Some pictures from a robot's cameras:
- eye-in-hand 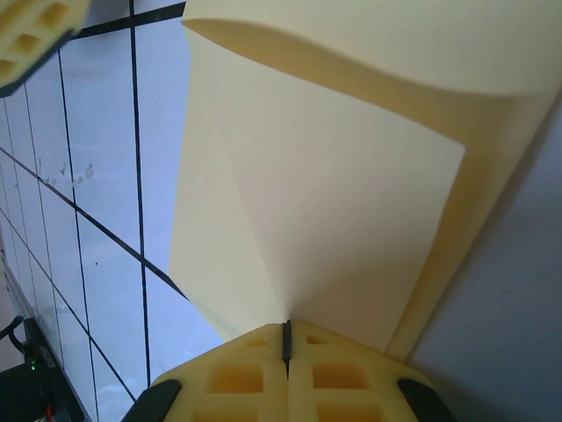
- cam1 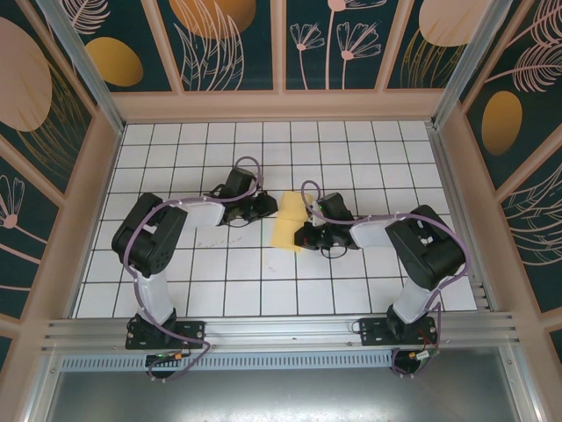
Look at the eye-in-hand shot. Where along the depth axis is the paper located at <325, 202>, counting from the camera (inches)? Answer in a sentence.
The paper located at <325, 202> sits 3.2 inches from the camera.

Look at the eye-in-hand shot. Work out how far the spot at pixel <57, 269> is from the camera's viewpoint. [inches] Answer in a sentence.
The picture puts the spot at pixel <57, 269> at a depth of 11.8 inches.

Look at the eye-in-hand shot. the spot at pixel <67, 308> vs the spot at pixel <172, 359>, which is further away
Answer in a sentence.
Between the spot at pixel <67, 308> and the spot at pixel <172, 359>, the greater distance from the camera belongs to the spot at pixel <67, 308>.

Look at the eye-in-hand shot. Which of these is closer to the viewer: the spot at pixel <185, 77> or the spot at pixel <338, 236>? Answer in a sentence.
Between the spot at pixel <185, 77> and the spot at pixel <338, 236>, the one closer to the camera is the spot at pixel <338, 236>.

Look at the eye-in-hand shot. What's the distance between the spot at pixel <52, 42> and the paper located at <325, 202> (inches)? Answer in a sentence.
Measured in 3D, the distance from the spot at pixel <52, 42> to the paper located at <325, 202> is 3.8 inches.

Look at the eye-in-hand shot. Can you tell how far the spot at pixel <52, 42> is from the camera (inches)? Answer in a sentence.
Seen from the camera, the spot at pixel <52, 42> lies at a depth of 4.1 inches.

